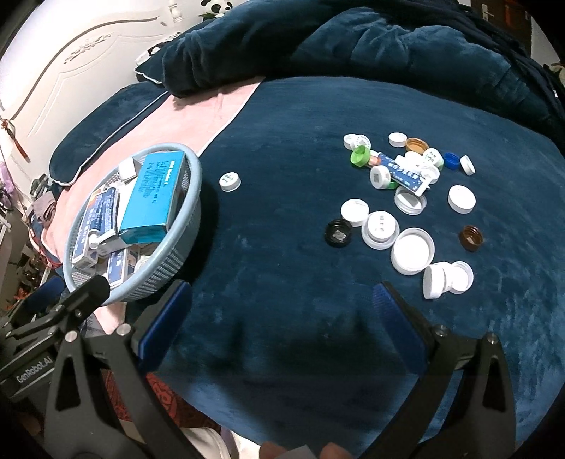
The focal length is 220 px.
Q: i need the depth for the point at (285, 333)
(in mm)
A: about 181mm
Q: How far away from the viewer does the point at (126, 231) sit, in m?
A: about 0.175m
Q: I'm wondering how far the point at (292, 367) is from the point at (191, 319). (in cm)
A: about 11.6cm
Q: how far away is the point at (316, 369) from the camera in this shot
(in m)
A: about 0.155m
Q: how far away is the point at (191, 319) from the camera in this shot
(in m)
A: about 0.205m
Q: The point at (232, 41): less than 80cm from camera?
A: yes
